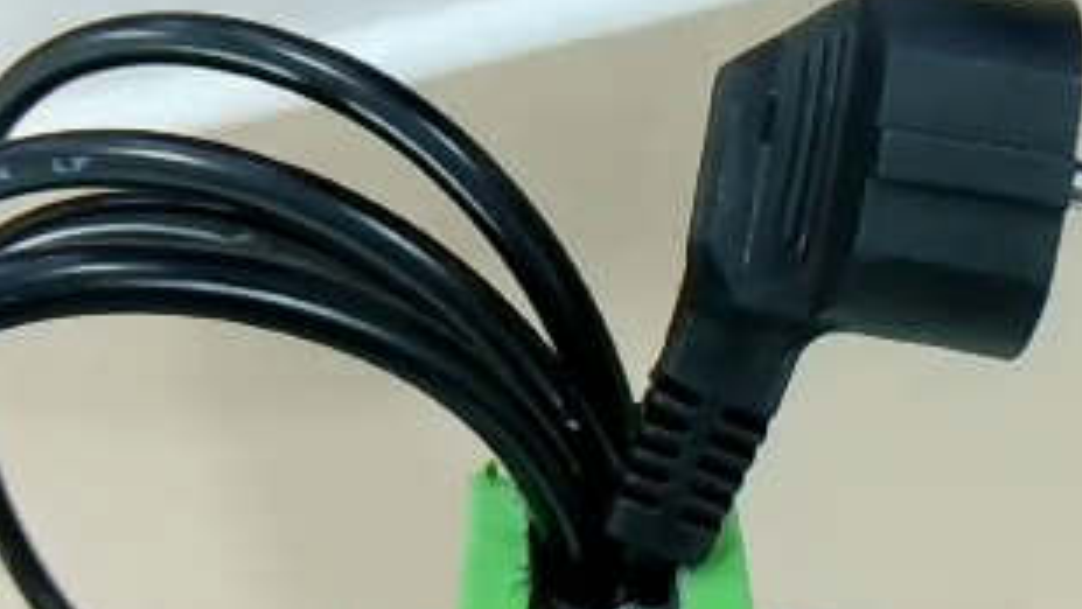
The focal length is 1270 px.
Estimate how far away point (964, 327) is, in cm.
11.2
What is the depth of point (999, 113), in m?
0.105
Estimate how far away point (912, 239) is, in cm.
10.7
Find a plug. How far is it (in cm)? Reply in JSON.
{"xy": [887, 173], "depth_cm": 10.6}
